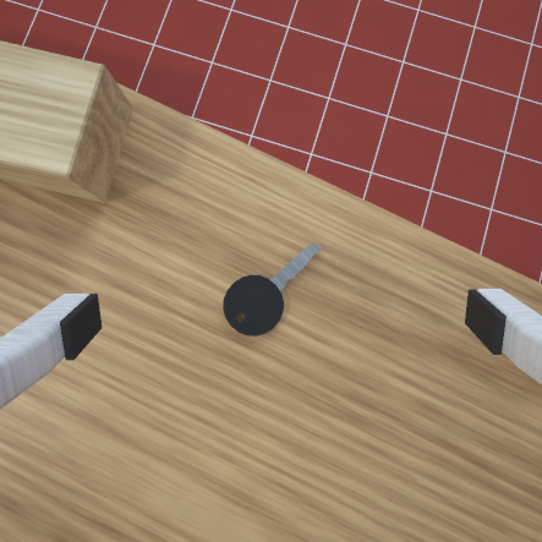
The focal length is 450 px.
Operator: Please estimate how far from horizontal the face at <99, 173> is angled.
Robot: 90°
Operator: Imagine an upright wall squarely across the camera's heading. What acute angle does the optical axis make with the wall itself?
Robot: 5°
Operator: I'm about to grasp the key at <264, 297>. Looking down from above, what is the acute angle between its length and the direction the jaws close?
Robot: 59°
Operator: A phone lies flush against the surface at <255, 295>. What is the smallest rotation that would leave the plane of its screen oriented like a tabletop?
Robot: 0°
